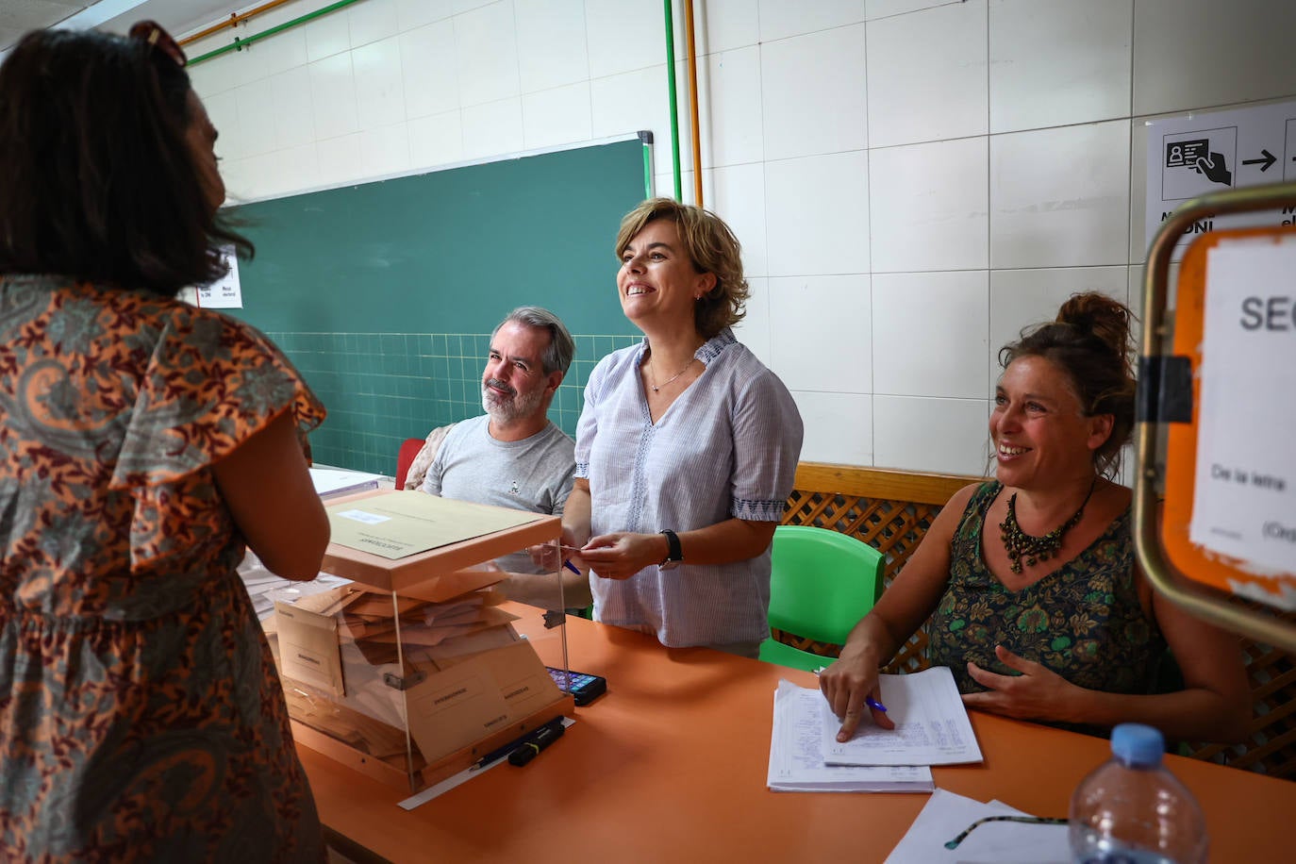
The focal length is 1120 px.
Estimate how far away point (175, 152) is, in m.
1.12
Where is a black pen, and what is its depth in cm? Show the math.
Location: (511, 746)
Opposite edges: (470, 770), (561, 718)
Size in pixels = √((561 - 470)² + (770 - 718)²) = 105 px
True size ≈ 13.9 cm
Distance from the camera = focal length × true size / size in pixels = 1120 × 13.9 / 105 = 148.3 cm
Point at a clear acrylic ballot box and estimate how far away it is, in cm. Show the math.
Location: (423, 638)
Opposite edges: (308, 746), (550, 516)
Size in pixels = √((550 - 308)² + (746 - 516)²) = 334 px
True size ≈ 44.1 cm
Distance from the camera = focal length × true size / size in pixels = 1120 × 44.1 / 334 = 147.9 cm
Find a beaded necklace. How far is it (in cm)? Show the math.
Location: (1035, 543)
Opposite edges: (1005, 551), (1097, 483)
Size in pixels = √((1097 - 1005)² + (551 - 483)²) = 114 px
True size ≈ 17.6 cm
Distance from the camera = focal length × true size / size in pixels = 1120 × 17.6 / 114 = 172.9 cm
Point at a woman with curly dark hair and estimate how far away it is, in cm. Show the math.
Location: (1049, 565)
Opposite edges: (1049, 721), (1071, 297)
Size in pixels = √((1071 - 1049)² + (721 - 297)²) = 425 px
True size ≈ 65.1 cm
Distance from the camera = focal length × true size / size in pixels = 1120 × 65.1 / 425 = 171.6 cm
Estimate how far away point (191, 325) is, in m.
1.07
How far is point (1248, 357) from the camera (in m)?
0.79
